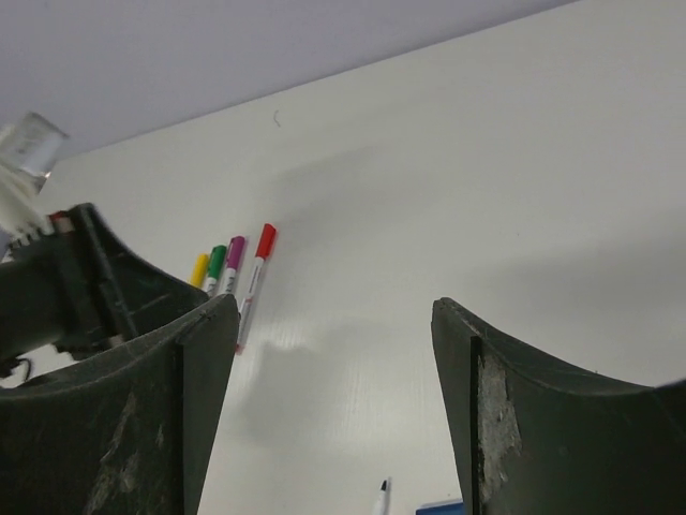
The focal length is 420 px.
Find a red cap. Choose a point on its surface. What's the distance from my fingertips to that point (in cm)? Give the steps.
Where the fingertips would meet: pixel (342, 302), depth ≈ 14.9 cm
Red cap: pixel (268, 236), depth ≈ 45.4 cm
Ahead = object depth − fingertip depth = 45.4 − 14.9 = 30.5 cm
Right of the fingertips ≈ -8.6 cm
Down from the fingertips ≈ -3.6 cm
Distance = √(ahead² + right² + down²) = √(30.5² + (-8.6)² + (-3.6)²) = 31.9 cm
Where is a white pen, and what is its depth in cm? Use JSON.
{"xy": [384, 493], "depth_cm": 29.6}
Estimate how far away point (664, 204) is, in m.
0.323
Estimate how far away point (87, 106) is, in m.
0.645
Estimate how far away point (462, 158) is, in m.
0.418
